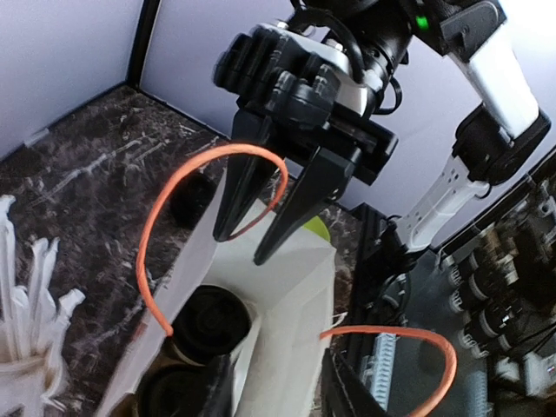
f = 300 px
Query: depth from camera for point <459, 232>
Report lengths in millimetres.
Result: Roughly 727 mm.
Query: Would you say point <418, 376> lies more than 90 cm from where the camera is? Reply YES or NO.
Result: NO
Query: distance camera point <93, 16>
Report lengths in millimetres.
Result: Close to 441 mm.
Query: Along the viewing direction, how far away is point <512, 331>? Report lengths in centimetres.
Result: That's 52.7 cm.
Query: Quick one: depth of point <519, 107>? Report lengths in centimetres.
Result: I'd estimate 23.9 cm.
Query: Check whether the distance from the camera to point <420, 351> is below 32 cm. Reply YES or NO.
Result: NO
